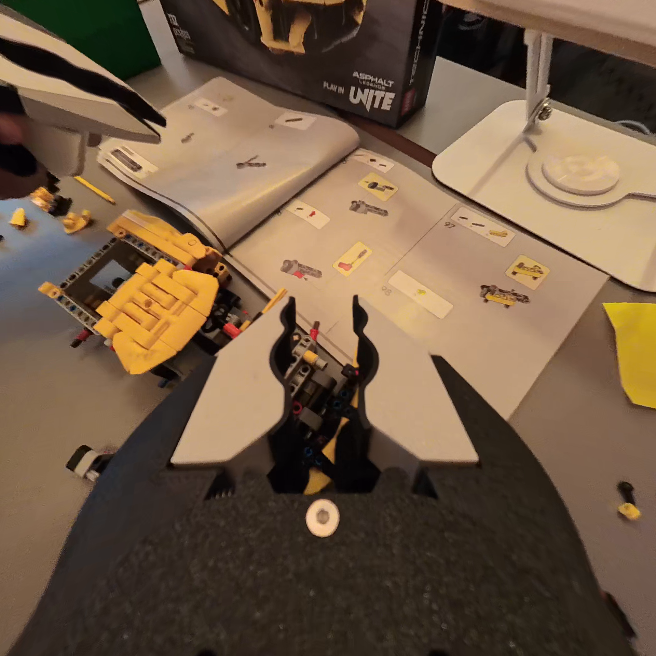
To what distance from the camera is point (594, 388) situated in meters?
0.185

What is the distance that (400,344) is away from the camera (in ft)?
0.323

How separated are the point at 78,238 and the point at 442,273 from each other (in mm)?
359

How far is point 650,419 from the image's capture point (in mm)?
175

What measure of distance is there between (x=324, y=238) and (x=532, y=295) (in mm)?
176

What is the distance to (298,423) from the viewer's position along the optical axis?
0.166 meters

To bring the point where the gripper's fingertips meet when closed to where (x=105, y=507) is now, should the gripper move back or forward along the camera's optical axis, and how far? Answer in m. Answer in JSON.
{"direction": "back", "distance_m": 0.098}

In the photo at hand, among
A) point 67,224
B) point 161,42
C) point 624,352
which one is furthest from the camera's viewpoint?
point 161,42

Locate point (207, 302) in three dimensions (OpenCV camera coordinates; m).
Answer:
(-0.070, -0.015, 0.161)

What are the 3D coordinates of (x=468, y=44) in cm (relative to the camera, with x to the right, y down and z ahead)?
(82.4, -165.4, 160.8)

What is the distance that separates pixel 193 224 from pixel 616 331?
0.337 metres

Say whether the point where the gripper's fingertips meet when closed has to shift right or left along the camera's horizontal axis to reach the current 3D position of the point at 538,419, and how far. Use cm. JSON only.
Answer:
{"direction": "right", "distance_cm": 13.9}

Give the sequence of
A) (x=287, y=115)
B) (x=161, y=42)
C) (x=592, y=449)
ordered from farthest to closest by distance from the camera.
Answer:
1. (x=161, y=42)
2. (x=287, y=115)
3. (x=592, y=449)

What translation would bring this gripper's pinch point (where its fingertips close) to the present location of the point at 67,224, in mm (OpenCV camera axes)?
(-266, -91, 130)

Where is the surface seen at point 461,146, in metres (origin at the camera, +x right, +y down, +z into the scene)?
(0.141, -0.191, 0.290)

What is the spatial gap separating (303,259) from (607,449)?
248 mm

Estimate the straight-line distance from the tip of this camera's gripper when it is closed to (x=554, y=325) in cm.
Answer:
17.7

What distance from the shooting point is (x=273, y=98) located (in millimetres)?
359

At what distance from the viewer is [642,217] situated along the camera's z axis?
23.4 cm

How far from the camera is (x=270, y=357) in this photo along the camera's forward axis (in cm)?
9.3

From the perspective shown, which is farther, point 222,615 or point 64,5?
point 64,5

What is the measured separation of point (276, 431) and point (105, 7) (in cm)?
57.8

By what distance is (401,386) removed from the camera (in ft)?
0.268

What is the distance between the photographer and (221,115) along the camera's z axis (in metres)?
0.348

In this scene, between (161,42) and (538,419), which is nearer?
(538,419)

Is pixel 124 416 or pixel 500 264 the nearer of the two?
pixel 124 416

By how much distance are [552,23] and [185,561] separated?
0.269 metres
